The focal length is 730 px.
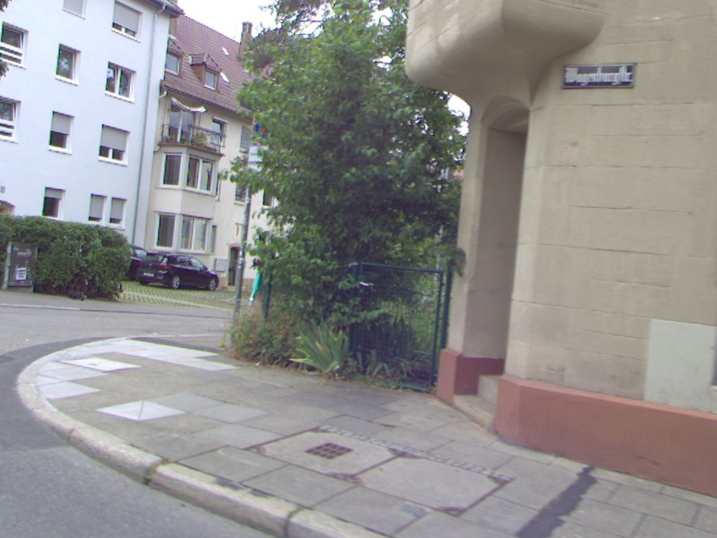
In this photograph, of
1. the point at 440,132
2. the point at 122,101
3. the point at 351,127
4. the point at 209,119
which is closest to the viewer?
the point at 351,127

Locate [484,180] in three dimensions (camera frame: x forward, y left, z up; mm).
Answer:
(7038, -1230, 829)

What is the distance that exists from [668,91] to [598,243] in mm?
1202

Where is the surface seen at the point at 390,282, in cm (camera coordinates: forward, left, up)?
(858, -39, -15)

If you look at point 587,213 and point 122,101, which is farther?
point 122,101

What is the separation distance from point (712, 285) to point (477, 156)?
8.64 ft

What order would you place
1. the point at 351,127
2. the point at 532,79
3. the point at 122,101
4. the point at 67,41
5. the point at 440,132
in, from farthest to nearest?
the point at 122,101 → the point at 67,41 → the point at 440,132 → the point at 351,127 → the point at 532,79

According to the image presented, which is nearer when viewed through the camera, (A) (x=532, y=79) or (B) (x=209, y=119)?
(A) (x=532, y=79)

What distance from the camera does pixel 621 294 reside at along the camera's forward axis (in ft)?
18.0

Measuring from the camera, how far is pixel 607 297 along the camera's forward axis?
18.2 feet

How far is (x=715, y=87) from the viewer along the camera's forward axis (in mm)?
5186

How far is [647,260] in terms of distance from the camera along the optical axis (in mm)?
5410

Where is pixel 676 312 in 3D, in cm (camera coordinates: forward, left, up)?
(529, -233, -30)

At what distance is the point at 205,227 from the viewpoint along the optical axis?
132ft

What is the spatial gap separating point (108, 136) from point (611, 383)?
103 feet

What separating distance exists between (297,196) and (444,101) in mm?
2639

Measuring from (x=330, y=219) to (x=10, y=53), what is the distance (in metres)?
25.7

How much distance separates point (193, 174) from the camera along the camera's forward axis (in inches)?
1504

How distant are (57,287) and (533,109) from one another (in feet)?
45.5

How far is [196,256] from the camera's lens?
36.8 metres

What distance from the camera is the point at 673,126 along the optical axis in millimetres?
5340

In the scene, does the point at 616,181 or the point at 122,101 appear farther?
the point at 122,101

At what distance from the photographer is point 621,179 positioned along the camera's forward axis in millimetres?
5499
